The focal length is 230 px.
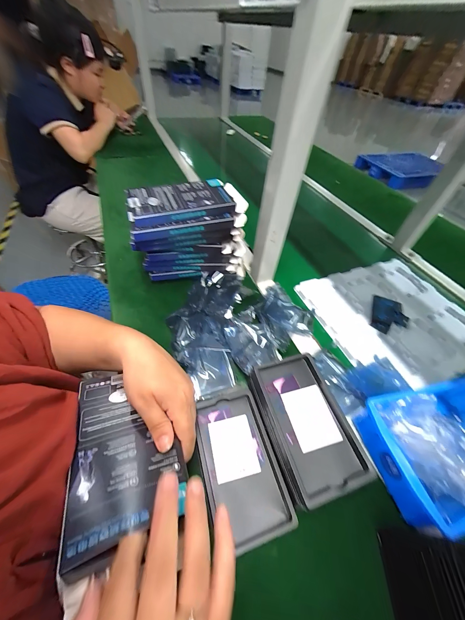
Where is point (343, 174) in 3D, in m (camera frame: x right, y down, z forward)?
(0.470, -0.576, 0.966)

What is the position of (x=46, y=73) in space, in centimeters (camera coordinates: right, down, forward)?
(-73.6, -94.0, 90.4)

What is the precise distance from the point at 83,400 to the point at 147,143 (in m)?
1.22

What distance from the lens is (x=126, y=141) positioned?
104.6cm

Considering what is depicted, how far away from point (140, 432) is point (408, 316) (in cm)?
52.9

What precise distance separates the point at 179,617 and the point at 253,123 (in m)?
2.25

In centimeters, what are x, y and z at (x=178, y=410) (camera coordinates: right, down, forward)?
(-5.3, 10.0, 22.6)

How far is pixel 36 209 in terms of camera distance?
1.18 metres

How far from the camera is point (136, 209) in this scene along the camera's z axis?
348 mm

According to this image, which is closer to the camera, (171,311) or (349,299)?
(171,311)

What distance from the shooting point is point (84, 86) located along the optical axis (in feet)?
3.15

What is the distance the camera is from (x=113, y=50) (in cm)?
93.5

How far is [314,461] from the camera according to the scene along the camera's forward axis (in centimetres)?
26.6

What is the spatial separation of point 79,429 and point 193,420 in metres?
0.11

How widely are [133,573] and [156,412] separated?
10.4 cm

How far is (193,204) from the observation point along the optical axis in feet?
1.20

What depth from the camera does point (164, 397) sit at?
225 millimetres

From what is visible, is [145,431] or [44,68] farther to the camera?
[44,68]

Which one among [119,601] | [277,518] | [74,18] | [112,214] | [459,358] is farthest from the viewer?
[74,18]

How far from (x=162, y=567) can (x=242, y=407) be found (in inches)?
8.54

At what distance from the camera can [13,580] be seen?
5.74 inches

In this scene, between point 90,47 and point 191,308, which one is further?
point 90,47

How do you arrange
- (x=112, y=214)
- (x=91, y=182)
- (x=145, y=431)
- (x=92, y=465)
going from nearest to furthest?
(x=92, y=465), (x=145, y=431), (x=112, y=214), (x=91, y=182)
